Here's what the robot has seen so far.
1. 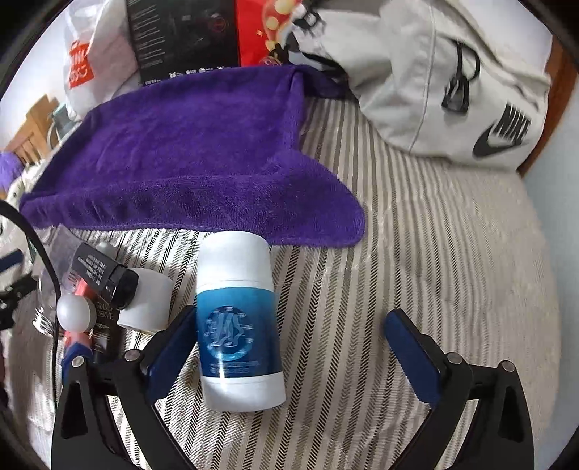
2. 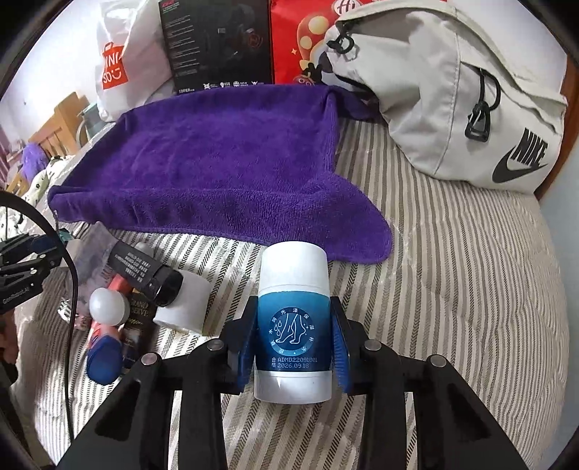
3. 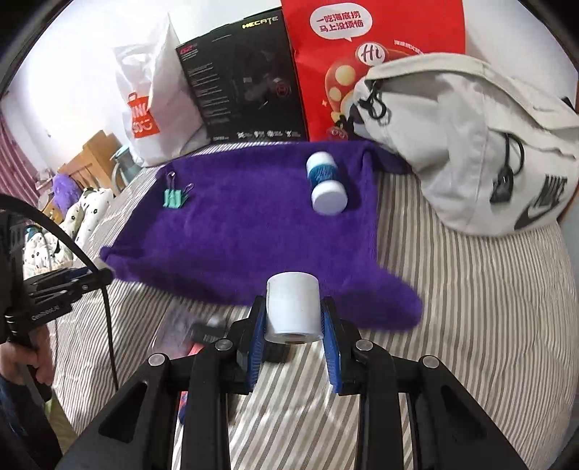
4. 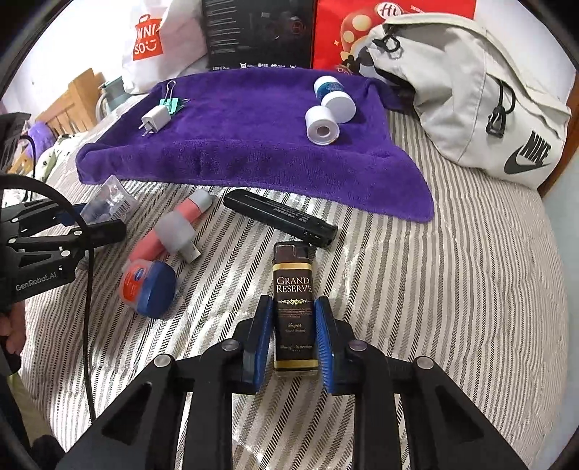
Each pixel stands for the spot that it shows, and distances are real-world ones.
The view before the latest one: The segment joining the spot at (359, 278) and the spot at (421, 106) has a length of 6.7 inches.
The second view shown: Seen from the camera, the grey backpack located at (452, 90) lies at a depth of 4.3 inches.
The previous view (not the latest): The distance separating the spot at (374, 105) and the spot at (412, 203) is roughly 4.8 inches.
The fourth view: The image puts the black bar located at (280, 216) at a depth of 5.6 inches.
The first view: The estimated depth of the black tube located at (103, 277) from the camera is 3.1 inches.
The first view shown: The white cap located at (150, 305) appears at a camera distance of 3.5 inches.
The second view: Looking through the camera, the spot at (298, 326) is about 3.4 inches away.
